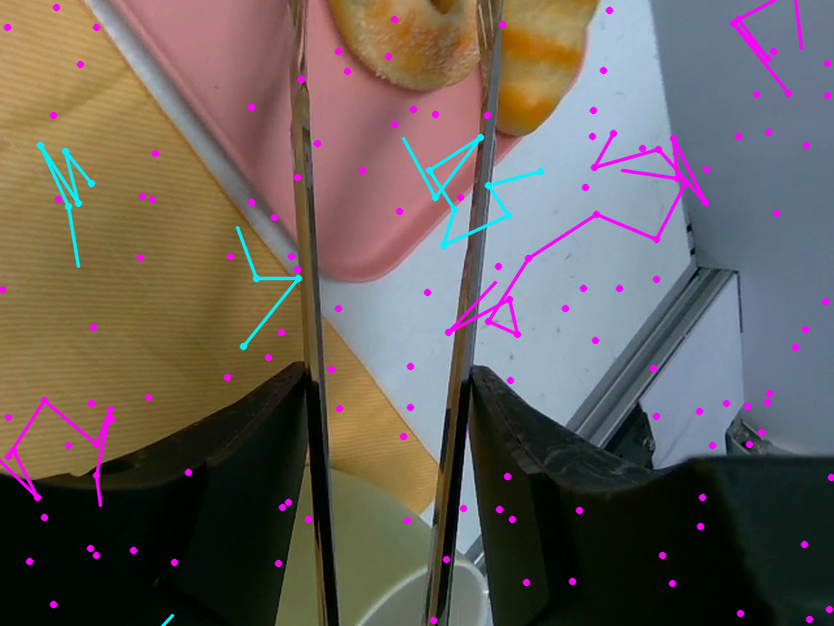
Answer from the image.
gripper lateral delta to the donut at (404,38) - 3 millimeters to the right
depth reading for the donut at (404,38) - 207 millimeters
